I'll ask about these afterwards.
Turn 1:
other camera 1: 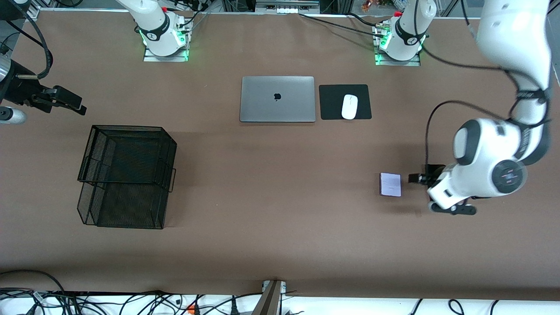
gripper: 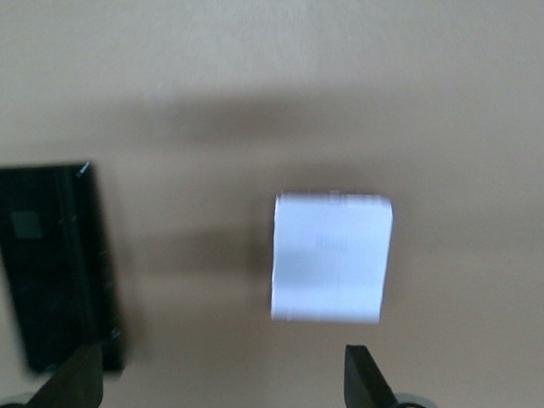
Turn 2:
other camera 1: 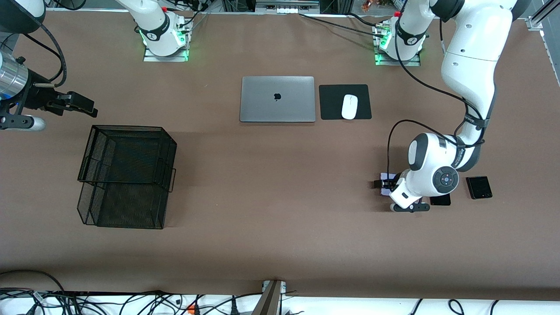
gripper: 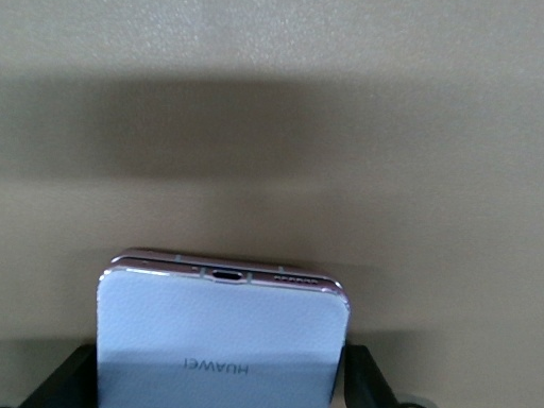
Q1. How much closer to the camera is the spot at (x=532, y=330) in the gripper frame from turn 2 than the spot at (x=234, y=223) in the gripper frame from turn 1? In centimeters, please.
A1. 13 cm

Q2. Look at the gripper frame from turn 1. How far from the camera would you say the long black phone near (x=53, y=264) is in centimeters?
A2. 27 cm

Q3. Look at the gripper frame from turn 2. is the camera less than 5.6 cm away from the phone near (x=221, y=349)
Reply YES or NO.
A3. NO

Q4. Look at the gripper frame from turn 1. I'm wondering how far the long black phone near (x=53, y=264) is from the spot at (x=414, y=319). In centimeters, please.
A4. 26 cm

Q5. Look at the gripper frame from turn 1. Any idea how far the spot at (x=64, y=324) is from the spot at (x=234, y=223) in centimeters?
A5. 14 cm

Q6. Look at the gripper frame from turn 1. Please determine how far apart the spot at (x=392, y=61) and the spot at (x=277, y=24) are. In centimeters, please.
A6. 7 cm

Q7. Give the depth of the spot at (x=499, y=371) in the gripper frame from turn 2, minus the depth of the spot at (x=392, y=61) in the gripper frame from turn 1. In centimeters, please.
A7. -9 cm

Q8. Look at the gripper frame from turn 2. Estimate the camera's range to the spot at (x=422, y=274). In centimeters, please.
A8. 14 cm

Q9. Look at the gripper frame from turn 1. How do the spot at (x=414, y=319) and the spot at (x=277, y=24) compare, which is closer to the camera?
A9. The spot at (x=277, y=24)

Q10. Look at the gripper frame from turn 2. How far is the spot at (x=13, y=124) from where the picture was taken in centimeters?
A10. 11 cm

